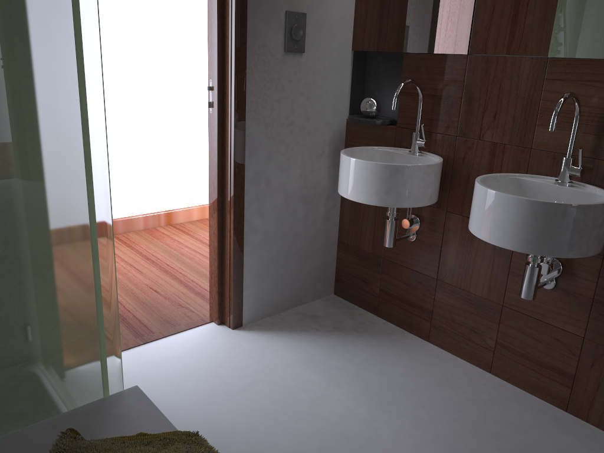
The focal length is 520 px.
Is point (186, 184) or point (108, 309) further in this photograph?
point (186, 184)

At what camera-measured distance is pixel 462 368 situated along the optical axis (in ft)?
7.33

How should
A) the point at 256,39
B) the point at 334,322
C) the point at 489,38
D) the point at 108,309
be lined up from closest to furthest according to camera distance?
the point at 108,309 < the point at 489,38 < the point at 256,39 < the point at 334,322

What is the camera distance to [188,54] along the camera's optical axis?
3638mm

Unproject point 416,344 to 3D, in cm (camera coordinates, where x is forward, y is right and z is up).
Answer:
(241, 53, -54)

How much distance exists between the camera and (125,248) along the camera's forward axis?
11.1ft

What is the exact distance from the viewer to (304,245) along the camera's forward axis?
2.62 meters

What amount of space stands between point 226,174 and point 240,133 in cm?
19

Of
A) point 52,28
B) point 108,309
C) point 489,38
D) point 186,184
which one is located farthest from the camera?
point 186,184

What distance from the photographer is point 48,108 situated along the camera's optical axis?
3.26ft

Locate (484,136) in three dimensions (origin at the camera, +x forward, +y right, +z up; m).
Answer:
(2.04, 0.71, 0.35)

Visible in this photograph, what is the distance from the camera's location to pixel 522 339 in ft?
6.78

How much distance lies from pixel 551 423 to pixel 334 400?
79cm

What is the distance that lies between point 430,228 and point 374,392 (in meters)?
0.75

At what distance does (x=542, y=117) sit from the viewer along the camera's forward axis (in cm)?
186

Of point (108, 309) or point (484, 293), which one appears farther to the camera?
point (484, 293)

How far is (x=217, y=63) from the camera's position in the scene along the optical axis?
2121 mm

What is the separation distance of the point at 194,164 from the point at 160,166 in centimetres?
28

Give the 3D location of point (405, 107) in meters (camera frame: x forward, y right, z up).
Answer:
(2.30, 0.46, 0.52)

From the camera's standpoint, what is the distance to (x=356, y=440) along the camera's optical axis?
1.78 meters

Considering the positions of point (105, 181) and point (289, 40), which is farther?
point (289, 40)

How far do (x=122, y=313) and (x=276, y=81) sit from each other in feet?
4.35

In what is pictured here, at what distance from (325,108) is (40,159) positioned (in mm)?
1641
